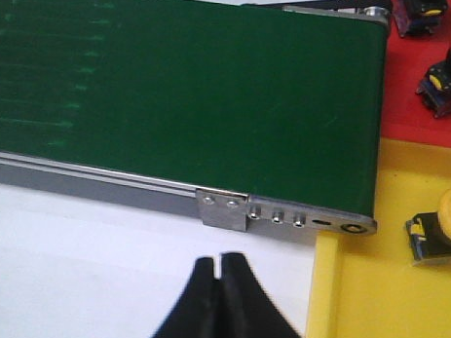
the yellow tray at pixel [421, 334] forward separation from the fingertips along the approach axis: 17 centimeters.
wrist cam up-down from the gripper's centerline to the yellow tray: 15 centimeters down.
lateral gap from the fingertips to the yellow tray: 13 centimeters right.
